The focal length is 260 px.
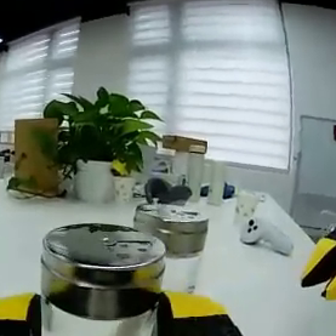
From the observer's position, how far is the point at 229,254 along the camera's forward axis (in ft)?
1.472

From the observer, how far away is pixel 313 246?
536 millimetres

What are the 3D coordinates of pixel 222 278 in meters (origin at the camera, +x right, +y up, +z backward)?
(0.087, -0.157, -0.345)

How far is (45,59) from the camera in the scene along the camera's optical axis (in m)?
3.068

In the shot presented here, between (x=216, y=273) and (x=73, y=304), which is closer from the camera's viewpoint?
(x=73, y=304)

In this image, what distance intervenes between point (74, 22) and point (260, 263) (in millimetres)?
3542

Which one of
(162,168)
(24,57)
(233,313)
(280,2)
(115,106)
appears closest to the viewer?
(233,313)

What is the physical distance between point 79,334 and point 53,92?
11.229 ft

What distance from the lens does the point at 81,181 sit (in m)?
0.748

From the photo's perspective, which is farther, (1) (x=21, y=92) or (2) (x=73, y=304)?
(1) (x=21, y=92)

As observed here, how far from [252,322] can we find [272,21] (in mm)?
2650

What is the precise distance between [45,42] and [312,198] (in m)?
3.736

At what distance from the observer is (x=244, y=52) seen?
220.9 cm

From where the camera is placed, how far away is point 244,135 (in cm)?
224.6

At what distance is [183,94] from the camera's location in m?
2.416

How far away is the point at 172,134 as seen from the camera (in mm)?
2458

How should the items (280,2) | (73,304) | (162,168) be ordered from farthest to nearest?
(280,2) → (162,168) → (73,304)

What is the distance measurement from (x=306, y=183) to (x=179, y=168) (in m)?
1.014

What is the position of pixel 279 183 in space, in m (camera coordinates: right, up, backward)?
(1.010, -0.123, -2.127)

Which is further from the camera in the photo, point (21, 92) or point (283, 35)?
point (21, 92)

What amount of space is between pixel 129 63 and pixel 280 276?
2647mm

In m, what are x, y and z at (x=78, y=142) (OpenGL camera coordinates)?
(-0.265, 0.078, -0.723)

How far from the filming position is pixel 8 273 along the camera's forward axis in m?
0.247
